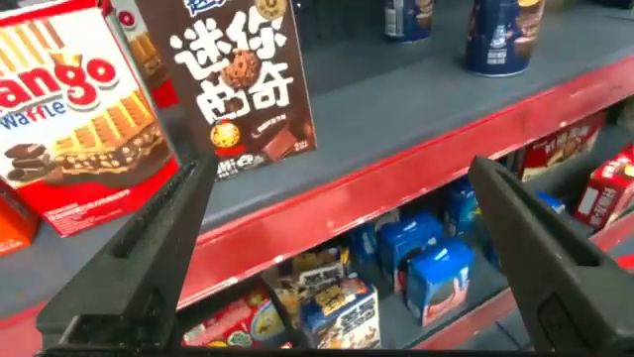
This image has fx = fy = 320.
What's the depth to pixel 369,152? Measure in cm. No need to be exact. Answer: It's 25 cm away.
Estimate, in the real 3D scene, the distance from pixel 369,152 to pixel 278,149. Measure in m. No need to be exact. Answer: ~0.07 m
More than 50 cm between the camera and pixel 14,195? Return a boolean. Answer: false
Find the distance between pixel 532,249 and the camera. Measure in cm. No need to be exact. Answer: Somewhere near 9 cm.
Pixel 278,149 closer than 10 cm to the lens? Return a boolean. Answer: false
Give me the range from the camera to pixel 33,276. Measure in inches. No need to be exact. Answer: 8 in from the camera.
